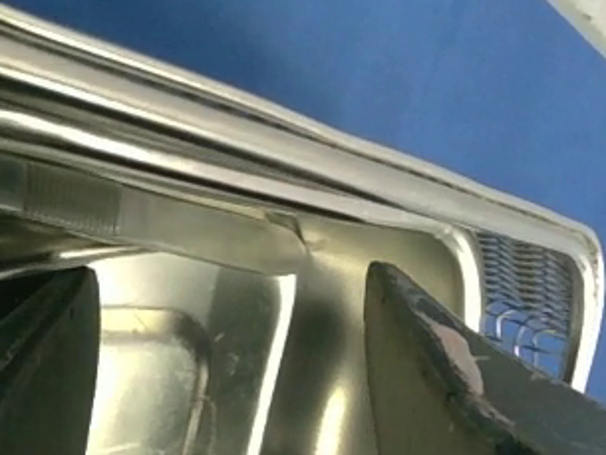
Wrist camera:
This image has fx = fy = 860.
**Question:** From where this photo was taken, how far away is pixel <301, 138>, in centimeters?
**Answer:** 9.5 cm

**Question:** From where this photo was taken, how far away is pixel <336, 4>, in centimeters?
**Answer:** 20.0 cm

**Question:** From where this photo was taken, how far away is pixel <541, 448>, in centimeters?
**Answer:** 7.6 cm

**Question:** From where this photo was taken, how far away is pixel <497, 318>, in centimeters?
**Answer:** 18.6 cm

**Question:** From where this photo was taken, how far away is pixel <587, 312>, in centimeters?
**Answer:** 18.3 cm

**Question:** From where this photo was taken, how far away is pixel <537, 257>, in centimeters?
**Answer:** 17.1 cm

